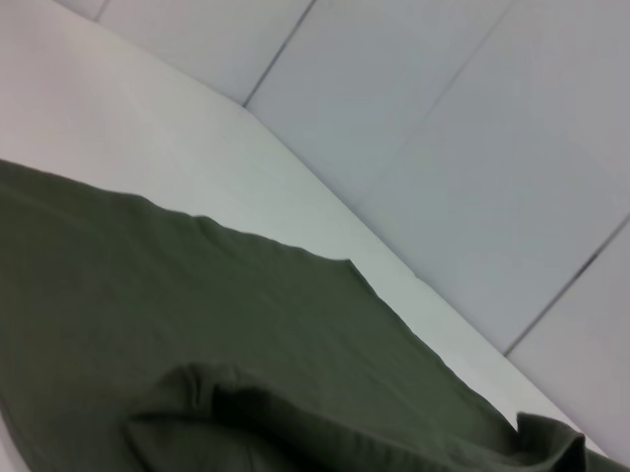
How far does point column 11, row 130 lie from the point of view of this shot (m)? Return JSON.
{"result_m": 0.471}

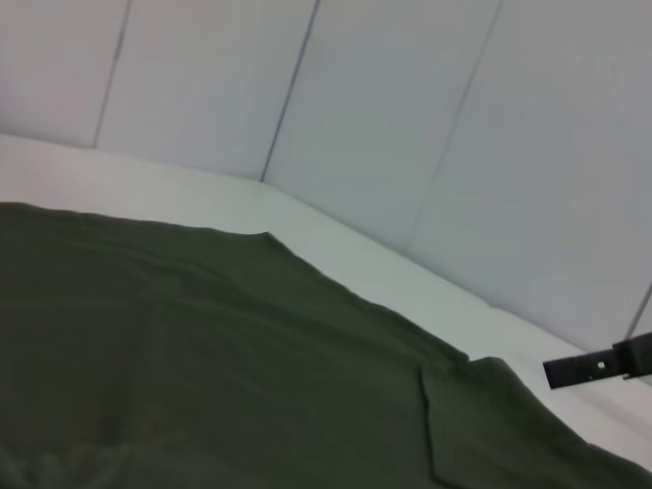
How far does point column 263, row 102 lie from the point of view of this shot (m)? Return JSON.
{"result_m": 1.270}

